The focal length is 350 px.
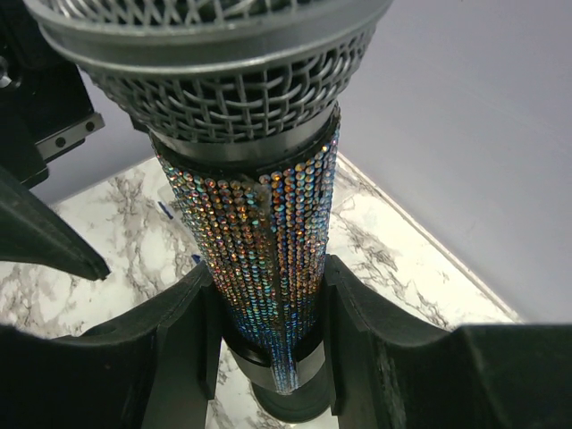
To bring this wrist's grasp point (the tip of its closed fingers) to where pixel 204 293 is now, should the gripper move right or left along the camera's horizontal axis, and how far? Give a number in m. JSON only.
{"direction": "left", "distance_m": 0.020}

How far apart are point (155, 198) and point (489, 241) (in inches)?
20.45

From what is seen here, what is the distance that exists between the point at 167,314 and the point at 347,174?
0.551 metres

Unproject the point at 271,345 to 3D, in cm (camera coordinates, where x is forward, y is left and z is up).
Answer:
(12.2, 0.6, -4.5)

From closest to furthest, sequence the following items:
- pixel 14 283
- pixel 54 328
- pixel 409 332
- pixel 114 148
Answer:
pixel 409 332 → pixel 54 328 → pixel 14 283 → pixel 114 148

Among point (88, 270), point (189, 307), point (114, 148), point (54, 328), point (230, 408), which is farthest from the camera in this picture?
point (114, 148)

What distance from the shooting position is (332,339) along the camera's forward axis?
116 millimetres

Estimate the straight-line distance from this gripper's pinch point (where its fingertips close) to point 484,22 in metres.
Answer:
0.311

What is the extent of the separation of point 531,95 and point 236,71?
1.161 ft

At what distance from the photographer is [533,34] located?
283mm

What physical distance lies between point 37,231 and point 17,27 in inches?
3.84

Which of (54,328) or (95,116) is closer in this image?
(95,116)

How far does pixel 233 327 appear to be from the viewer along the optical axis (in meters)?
0.127

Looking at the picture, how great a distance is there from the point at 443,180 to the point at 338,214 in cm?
16.8

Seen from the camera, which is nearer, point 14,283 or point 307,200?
point 307,200

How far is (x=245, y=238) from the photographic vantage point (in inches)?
3.18

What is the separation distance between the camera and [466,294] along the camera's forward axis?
1.565 ft

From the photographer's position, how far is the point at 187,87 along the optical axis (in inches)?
2.08

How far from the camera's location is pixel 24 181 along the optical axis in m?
0.177

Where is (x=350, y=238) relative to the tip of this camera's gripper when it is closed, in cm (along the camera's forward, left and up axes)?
(39.1, -10.2, -1.4)

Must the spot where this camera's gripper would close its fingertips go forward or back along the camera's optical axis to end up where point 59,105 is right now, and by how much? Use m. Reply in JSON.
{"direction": "forward", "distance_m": 0.045}

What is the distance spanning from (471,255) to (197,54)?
0.524 meters

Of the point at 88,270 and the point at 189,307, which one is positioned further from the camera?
the point at 88,270

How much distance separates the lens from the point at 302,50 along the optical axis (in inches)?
1.99

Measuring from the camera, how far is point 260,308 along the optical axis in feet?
0.346

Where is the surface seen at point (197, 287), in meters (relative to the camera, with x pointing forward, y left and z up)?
(0.104, 0.027, -0.021)

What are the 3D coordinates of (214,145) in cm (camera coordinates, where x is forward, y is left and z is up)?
(6.3, 1.3, 1.3)
